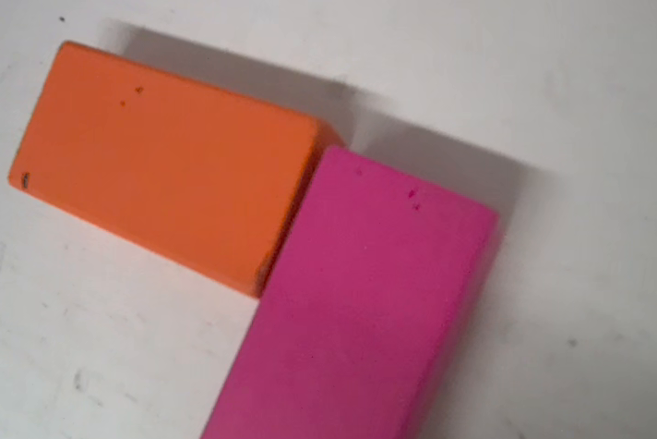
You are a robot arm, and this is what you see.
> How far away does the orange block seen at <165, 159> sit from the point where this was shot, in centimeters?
approximately 10.8 cm
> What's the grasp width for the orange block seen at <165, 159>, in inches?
approximately 1.1 in
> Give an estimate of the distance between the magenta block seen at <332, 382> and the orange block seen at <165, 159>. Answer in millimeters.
approximately 46 mm
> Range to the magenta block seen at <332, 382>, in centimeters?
approximately 9.2 cm
